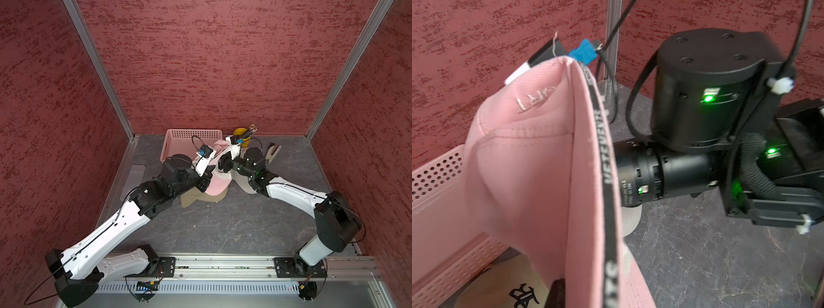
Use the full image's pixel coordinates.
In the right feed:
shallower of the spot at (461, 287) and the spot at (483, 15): The spot at (461, 287)
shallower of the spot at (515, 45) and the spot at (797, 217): The spot at (797, 217)
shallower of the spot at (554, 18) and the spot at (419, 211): The spot at (419, 211)
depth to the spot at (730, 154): 195 millimetres
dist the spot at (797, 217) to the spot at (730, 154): 65 millimetres
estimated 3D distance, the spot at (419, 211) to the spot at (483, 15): 439 millimetres
